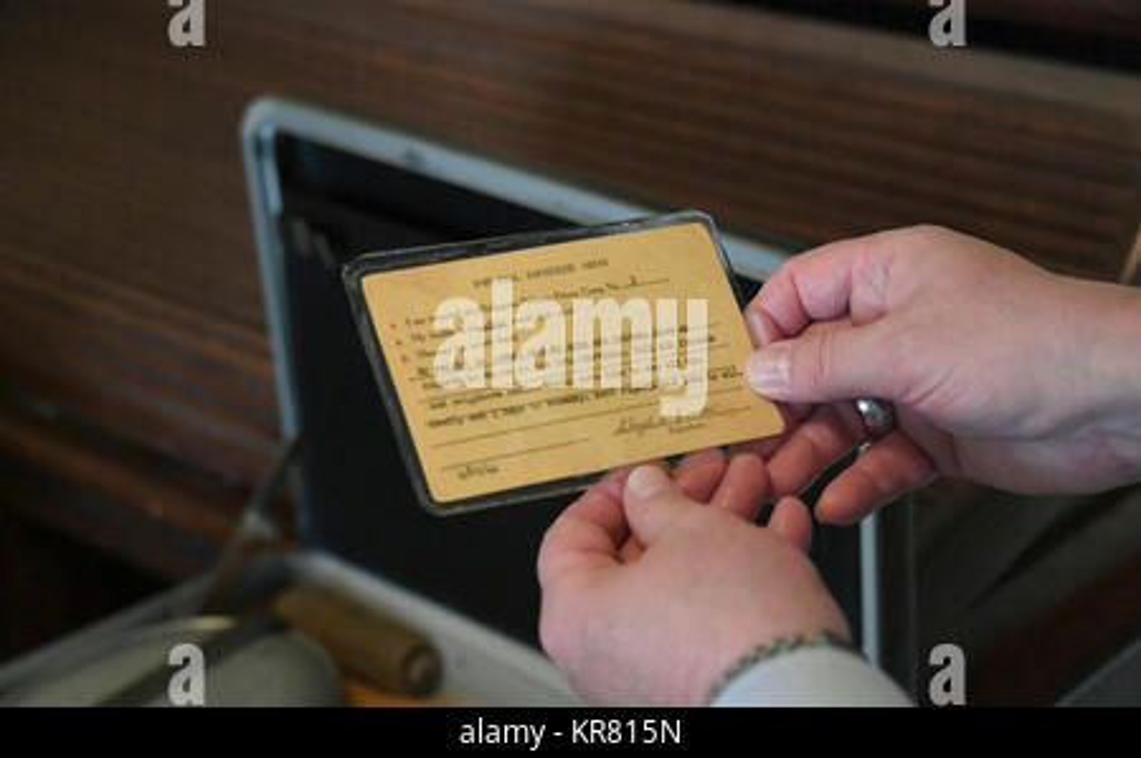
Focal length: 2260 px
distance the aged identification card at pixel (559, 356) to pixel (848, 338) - 10.1 centimeters
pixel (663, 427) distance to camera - 74.8 centimeters
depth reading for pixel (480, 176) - 96.1 centimeters
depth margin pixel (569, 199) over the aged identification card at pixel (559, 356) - 19.5 centimeters
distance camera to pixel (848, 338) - 76.7 centimeters
